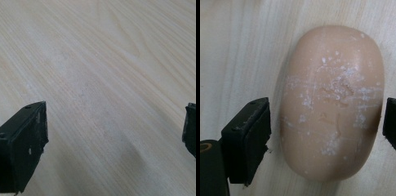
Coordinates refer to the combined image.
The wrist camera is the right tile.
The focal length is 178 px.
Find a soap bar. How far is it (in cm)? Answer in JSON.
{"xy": [331, 101], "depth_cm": 7.8}
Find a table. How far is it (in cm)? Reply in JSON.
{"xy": [200, 49], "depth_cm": 11.6}
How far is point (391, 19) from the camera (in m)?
0.114
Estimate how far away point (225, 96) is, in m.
0.119
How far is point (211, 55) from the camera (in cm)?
11.6
